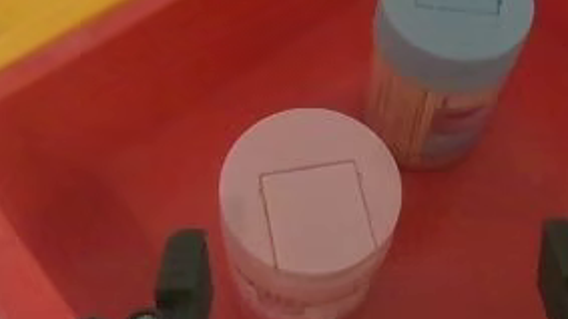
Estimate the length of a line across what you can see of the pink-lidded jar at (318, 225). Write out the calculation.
Actual span ≈ 4.6 cm
Opposite edges: (221, 225), (394, 225)
Apparent span = 394 − 221 = 173 px
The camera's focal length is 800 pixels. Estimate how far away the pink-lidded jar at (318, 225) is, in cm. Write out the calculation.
Depth = focal length × actual span / apparent span = 800 × 4.6 / 173 = 21.3 cm
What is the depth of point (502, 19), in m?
0.251
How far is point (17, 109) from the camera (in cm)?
24.7
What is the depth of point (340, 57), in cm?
33.8
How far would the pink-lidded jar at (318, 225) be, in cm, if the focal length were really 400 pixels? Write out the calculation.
Depth = focal length × actual span / apparent span = 400 × 4.6 / 173 = 10.6 cm
